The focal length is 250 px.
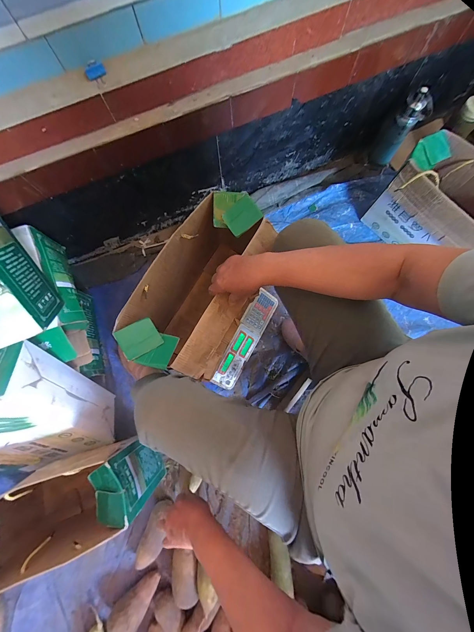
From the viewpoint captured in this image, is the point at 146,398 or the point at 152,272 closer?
the point at 146,398

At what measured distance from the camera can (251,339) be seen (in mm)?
771

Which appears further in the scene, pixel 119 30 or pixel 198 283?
pixel 198 283

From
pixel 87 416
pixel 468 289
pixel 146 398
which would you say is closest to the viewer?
pixel 468 289

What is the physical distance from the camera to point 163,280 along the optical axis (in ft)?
1.857

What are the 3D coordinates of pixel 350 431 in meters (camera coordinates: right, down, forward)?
(0.131, 0.135, 0.292)

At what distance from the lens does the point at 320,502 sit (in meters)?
0.263

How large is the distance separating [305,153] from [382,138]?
265 millimetres

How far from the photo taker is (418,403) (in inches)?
9.47

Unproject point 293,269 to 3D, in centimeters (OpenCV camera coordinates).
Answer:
(8.6, -7.1, 38.3)

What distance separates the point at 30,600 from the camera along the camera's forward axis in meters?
0.670

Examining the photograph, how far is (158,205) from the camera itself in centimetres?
77.2

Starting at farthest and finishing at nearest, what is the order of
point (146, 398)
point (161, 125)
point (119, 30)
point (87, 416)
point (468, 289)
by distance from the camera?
point (87, 416) > point (161, 125) > point (119, 30) > point (146, 398) > point (468, 289)

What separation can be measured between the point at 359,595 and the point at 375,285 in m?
0.327

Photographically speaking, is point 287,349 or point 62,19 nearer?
point 62,19

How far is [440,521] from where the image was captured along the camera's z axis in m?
0.166

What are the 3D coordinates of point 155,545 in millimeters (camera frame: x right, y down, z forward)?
(-212, 599, 656)

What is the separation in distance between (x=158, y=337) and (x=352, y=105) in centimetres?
80.0

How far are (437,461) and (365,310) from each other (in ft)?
0.908

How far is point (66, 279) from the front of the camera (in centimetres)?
63.6

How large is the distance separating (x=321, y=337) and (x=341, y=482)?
0.816 ft

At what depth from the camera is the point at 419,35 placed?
0.533m

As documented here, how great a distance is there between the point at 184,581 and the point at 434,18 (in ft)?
4.485
